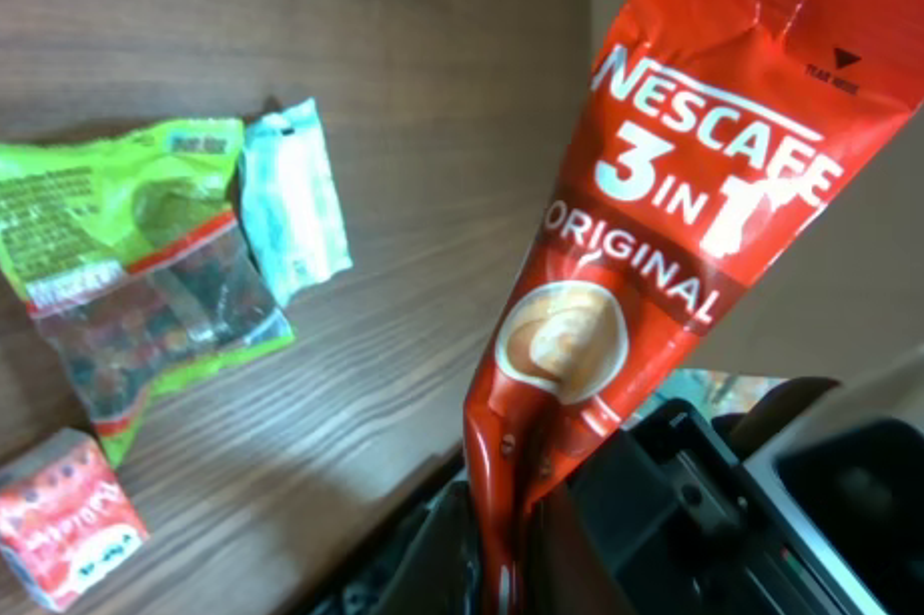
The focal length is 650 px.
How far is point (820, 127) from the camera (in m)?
0.075
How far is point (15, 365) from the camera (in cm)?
31.3
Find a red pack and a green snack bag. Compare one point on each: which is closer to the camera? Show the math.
Red pack: at (776, 57), depth ≈ 7.6 cm
Green snack bag: at (103, 217), depth ≈ 33.1 cm
Compare the depths: 7.6 < 33.1
Closer: red pack
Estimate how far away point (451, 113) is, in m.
0.621
